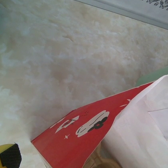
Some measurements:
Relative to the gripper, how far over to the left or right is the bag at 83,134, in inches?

0.5 inches to the left or so.

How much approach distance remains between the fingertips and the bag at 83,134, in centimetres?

The bag at 83,134 is 4.6 centimetres ahead.

